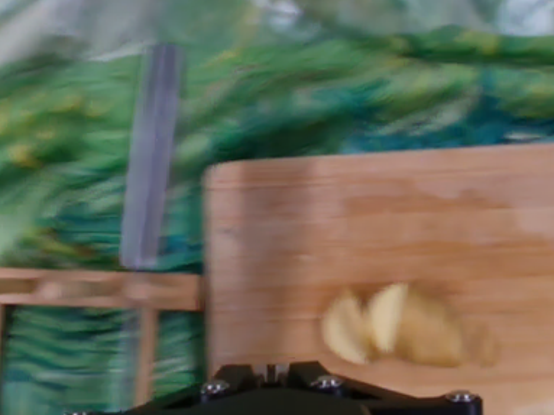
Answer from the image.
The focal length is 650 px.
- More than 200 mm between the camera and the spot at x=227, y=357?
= Yes
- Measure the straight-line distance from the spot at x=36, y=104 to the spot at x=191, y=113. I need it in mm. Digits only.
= 102
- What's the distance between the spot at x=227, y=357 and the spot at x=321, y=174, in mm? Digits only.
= 122
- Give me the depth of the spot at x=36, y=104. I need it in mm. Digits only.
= 426
